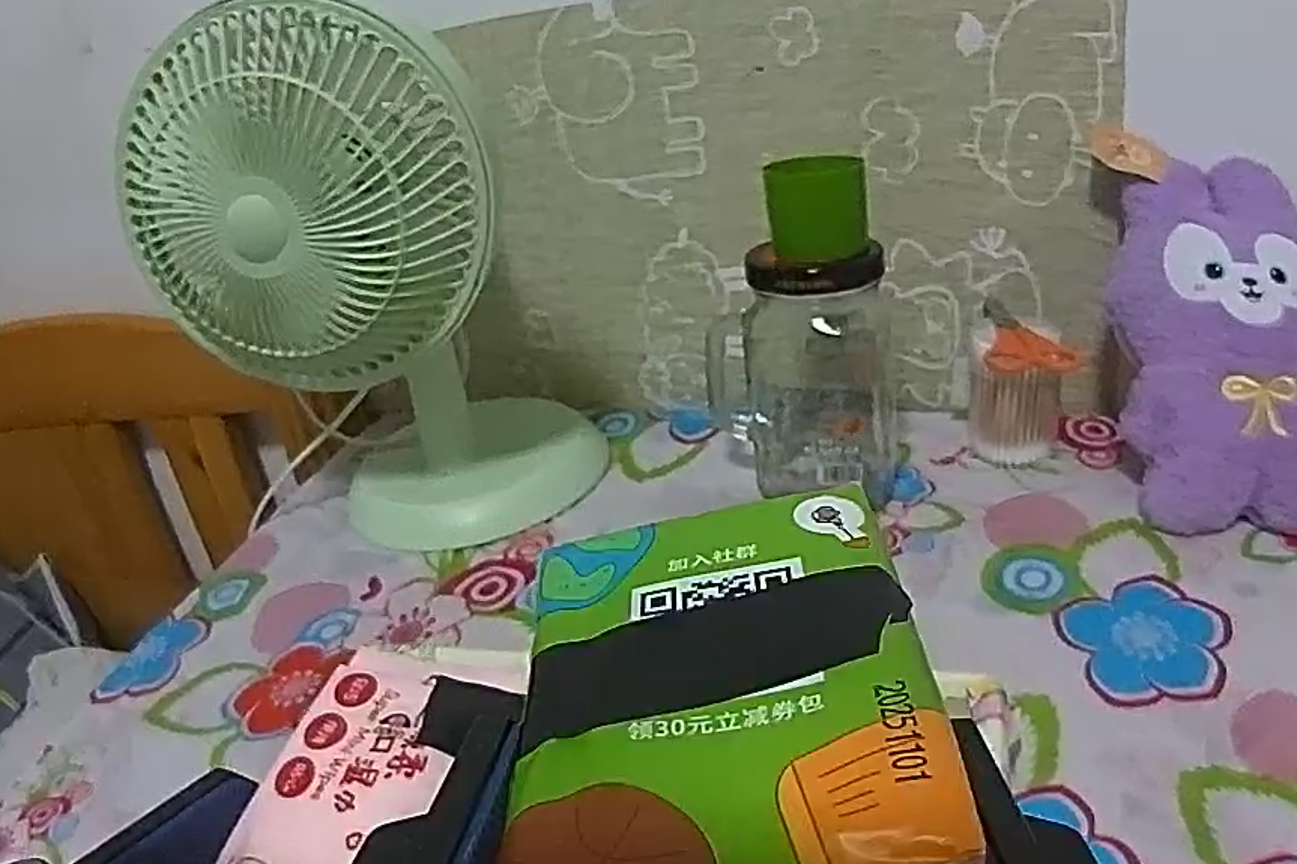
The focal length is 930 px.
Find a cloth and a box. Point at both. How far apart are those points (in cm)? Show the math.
Cloth: at (1276, 741), depth ≈ 31.6 cm
Box: at (734, 803), depth ≈ 9.2 cm
Offset across the image ≈ 23.0 cm
Depth offset = 31.6 - 9.2 = 22.4 cm
Straight-line distance = √(offset across the image² + depth offset²) = √(23.0² + 22.4²) = 32.1 cm
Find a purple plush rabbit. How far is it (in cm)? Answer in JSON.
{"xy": [1219, 287], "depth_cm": 43.0}
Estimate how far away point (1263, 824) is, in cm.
28.4
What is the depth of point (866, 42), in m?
0.50
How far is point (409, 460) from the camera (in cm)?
57.3
